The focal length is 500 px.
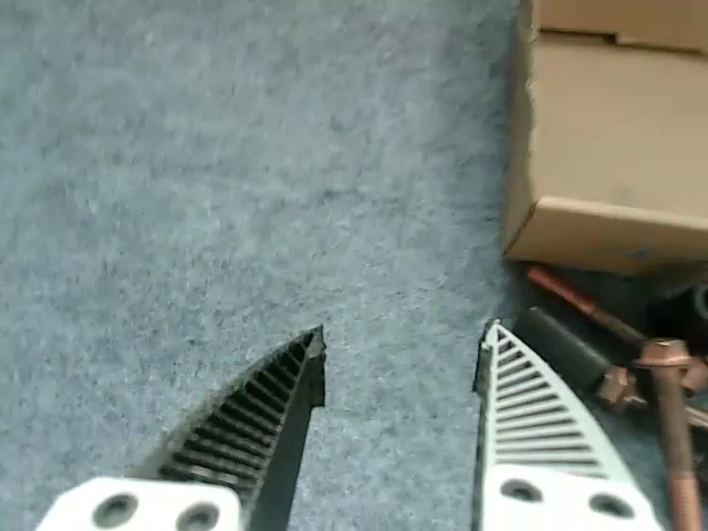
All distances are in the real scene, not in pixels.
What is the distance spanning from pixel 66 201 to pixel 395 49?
18.1 cm

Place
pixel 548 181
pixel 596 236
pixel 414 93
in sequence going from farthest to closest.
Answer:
pixel 414 93 → pixel 548 181 → pixel 596 236

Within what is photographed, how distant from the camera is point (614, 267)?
20.5 centimetres

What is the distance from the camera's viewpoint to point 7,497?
0.192 meters

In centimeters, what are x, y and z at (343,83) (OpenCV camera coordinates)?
(-0.5, -9.4, 25.8)

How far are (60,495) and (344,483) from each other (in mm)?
109

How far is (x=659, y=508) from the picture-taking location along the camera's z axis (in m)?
0.180

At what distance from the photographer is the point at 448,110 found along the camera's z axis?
24.9cm

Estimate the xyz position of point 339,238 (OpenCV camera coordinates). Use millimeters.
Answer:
(-6, -13, 226)

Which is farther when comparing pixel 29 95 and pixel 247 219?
pixel 29 95

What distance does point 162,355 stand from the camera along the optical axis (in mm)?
210

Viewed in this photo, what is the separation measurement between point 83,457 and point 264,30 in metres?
0.225

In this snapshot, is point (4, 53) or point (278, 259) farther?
point (4, 53)

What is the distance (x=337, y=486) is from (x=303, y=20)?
0.772 ft

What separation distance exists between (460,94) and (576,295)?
116mm

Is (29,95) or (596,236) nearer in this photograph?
(596,236)

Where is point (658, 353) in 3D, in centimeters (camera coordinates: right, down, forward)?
(10.7, 3.1, 17.6)

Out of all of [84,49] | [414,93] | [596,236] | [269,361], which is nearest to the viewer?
[269,361]

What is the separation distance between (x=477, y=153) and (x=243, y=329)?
13.6cm

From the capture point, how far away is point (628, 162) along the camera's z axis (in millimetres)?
231

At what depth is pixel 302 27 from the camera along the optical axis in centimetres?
27.3

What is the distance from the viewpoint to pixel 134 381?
20.6cm

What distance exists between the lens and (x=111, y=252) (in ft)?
0.749
